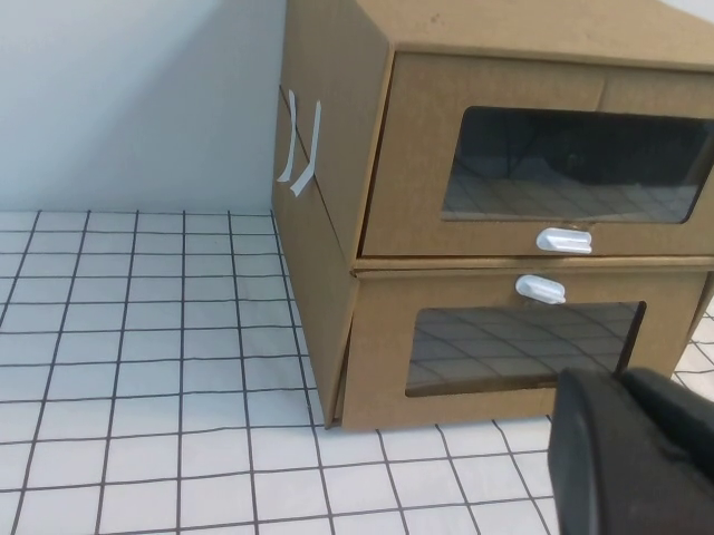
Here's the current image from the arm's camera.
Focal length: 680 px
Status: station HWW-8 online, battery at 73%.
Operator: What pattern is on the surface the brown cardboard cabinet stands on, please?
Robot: A grid of black lines
Operator: Is the spot at pixel x=317, y=276 more than 100 centimeters from where the picture was taken? Reply YES or NO.
Robot: NO
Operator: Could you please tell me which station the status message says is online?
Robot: Station HWW-8
Operator: Depth estimate for the spot at pixel x=181, y=467, please. [cm] A rough figure will do.
Robot: ~46 centimeters
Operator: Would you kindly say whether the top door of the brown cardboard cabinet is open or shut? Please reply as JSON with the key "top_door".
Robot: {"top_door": "shut"}
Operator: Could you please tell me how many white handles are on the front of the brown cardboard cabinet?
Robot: There are two white handles on the front of the cabinet.
Operator: How far off is the plain wall located at x=133, y=101 from the spot at pixel x=137, y=134 (cm)? A rough figure will do.
Robot: ~3 centimeters
